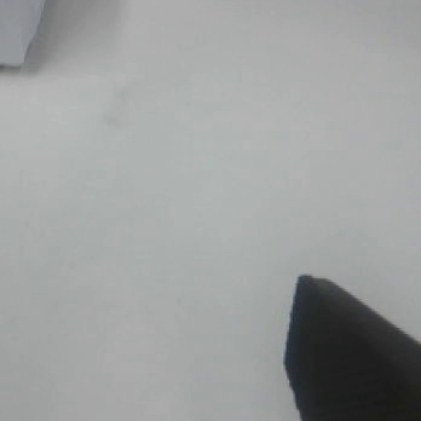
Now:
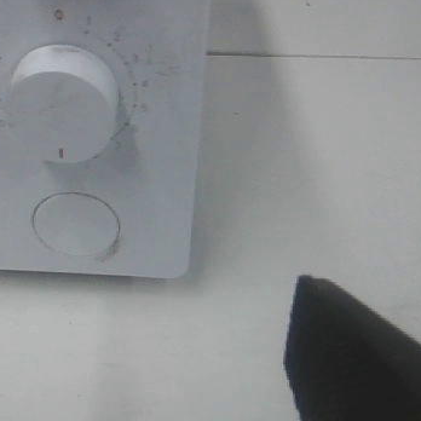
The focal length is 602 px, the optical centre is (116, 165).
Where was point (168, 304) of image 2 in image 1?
[19, 79]
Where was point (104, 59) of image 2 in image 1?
out of view
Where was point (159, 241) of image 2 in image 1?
[8, 43]
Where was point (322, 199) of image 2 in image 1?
[121, 31]
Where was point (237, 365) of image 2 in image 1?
[45, 104]
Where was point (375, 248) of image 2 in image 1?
[138, 57]
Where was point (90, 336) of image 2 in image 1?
out of view
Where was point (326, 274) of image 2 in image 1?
[106, 68]
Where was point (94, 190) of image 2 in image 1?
out of view
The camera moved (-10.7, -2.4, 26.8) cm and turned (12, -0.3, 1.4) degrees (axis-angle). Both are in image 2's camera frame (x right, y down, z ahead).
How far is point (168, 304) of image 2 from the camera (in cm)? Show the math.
Same point in image 1: (19, 79)
Lens distortion: small
With the camera's turn undone = (19, 79) rotated by (-12, 0.3, -1.4) degrees = (22, 208)
Parallax in x = 22 - 168 = -146 px
Pixels from centre = 22 - 116 = -94 px
Depth = (focal length · move right - pixels from centre · move ahead) / parallax = (602 · (-10.7) - (-94) · 26.8) / (-146) = (-6441.4 - (-2519.2)) / (-146) = -3922.2 / (-146) = 26.9 cm
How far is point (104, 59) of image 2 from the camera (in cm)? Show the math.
Same point in image 1: out of view, so can't triangulate
Depth by eye ≈ 20.0 cm
